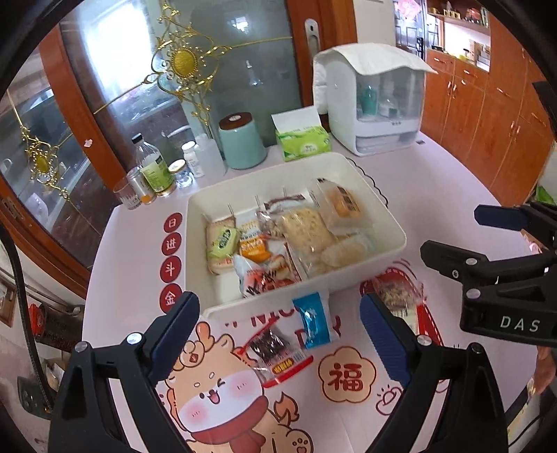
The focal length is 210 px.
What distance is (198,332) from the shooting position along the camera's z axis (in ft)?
1.018

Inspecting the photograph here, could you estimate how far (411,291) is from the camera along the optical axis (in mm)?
270

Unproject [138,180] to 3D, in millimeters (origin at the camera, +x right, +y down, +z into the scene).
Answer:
(-382, -154, 488)

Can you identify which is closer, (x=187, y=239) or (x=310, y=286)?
(x=310, y=286)

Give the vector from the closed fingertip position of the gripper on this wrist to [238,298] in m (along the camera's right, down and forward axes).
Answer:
(-0.063, 0.067, 0.207)

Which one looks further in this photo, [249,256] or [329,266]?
[249,256]

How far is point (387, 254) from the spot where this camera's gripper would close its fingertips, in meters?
0.185

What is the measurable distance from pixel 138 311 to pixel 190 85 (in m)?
0.552

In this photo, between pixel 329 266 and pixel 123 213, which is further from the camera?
pixel 123 213

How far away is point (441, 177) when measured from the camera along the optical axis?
0.431 meters

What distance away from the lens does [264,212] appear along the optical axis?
0.411m

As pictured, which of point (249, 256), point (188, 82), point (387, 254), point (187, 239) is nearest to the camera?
point (387, 254)

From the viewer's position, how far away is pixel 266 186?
0.420 meters

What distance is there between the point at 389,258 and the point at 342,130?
38.3cm

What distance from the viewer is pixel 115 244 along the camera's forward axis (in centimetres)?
47.6

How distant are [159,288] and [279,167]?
0.334m

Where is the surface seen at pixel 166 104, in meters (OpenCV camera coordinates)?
(-0.302, -0.358, 0.444)

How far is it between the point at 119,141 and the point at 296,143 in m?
0.519

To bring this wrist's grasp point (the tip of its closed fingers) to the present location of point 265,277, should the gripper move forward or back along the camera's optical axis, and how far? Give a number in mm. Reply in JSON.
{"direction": "forward", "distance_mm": 161}

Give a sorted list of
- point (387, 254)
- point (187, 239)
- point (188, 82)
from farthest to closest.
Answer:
1. point (188, 82)
2. point (187, 239)
3. point (387, 254)

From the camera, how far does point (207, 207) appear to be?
0.419 metres

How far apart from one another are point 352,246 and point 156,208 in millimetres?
513

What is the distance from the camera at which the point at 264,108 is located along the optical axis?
54.9cm

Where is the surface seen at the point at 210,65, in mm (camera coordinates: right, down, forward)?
(-171, -440, 402)

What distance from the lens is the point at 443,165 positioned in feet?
1.500

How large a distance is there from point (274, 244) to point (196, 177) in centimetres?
35.2

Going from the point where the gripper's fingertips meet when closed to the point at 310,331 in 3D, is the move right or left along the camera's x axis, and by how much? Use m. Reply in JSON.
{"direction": "right", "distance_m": 0.045}
